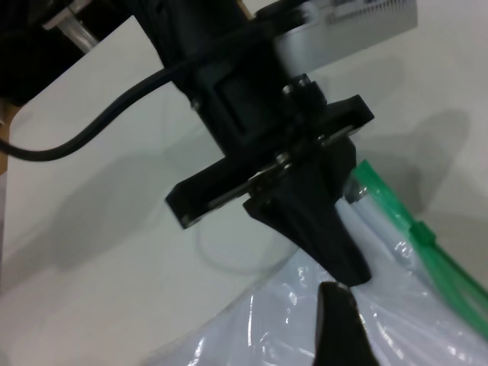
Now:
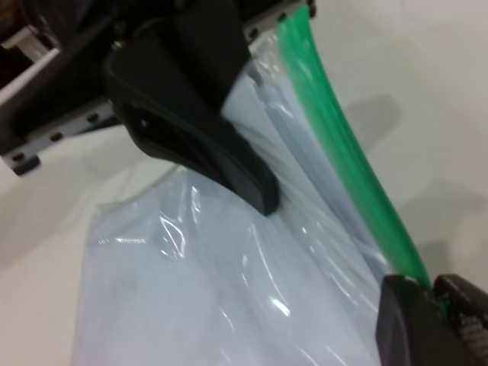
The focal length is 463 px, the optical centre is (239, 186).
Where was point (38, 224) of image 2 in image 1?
[133, 214]
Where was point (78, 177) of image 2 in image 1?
[168, 172]
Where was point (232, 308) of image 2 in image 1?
hidden
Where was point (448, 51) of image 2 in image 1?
out of view
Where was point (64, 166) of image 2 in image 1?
[152, 161]
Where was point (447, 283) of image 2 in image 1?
on the gripper
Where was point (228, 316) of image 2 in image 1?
hidden
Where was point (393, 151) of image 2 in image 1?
[481, 161]
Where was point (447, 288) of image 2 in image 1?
on the gripper
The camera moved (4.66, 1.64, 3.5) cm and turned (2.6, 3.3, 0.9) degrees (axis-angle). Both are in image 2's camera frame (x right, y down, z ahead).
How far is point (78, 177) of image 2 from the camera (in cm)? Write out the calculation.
In image 1: (168, 172)
Lens distortion: small
Corrected for the turn = (168, 172) rotated by (-2.6, -3.3, -0.9) degrees = (140, 194)
Parallax in x = 140 − 78 = 62 px
Pixels from centre = 140 − 239 = -99 px
Depth = (focal length × move right − pixels from centre × move ahead) / parallax = (463 × 4.66 − (-99) × 3.5) / 62 = (2157.58 − (-346.5)) / 62 = 2504.08 / 62 = 40.4 cm
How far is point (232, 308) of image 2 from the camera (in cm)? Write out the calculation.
In image 1: hidden, so can't triangulate
Depth by eye ≈ 26.1 cm
